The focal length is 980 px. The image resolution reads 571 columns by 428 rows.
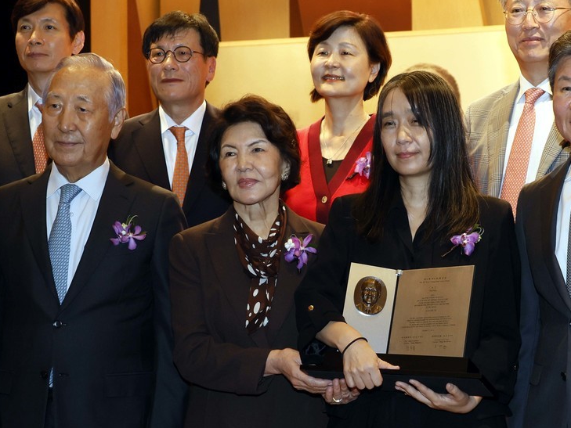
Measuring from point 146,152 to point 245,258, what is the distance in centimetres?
107

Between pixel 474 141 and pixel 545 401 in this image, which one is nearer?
pixel 545 401

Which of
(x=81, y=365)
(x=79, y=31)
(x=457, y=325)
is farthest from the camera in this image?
(x=79, y=31)

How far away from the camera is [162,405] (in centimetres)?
285

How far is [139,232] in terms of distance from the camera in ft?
9.60

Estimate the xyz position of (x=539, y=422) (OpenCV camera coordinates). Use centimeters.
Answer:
(64, 52, 240)

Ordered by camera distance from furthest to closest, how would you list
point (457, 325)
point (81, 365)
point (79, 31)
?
point (79, 31) > point (81, 365) > point (457, 325)

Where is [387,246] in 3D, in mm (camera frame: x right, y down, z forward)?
(266, 86, 2544)

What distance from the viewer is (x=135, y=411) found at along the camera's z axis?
9.42 feet

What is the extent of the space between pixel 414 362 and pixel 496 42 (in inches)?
157

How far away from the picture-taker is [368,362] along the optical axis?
2.33 m

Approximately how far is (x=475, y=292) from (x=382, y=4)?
426cm

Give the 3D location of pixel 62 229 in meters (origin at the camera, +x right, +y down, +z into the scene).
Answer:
(-0.66, 0.05, 2.96)

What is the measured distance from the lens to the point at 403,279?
2421 millimetres

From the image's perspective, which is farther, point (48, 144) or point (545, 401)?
point (48, 144)

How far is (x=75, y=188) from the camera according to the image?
3019mm

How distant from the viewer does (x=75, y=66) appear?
3131 mm

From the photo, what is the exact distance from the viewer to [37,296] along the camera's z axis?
113 inches

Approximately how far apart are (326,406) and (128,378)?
2.02ft

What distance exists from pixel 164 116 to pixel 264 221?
1088 millimetres

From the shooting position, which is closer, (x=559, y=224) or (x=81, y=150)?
(x=559, y=224)

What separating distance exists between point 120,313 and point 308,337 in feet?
2.12

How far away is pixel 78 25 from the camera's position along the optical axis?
4.17m
